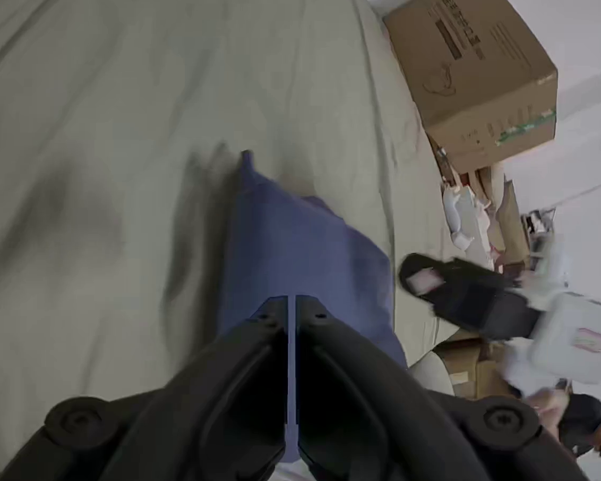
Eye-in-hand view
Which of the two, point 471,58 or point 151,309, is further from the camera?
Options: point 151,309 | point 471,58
point 471,58
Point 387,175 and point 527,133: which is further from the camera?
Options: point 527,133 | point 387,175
point 527,133
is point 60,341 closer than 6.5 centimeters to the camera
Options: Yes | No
No
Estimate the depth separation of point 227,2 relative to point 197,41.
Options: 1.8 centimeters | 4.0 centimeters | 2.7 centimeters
4.0 centimeters
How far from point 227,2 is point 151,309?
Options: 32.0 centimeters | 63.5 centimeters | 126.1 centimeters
32.0 centimeters
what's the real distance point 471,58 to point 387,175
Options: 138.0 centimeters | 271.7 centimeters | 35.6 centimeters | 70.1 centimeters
70.1 centimeters
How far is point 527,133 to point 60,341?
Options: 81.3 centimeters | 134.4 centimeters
134.4 centimeters
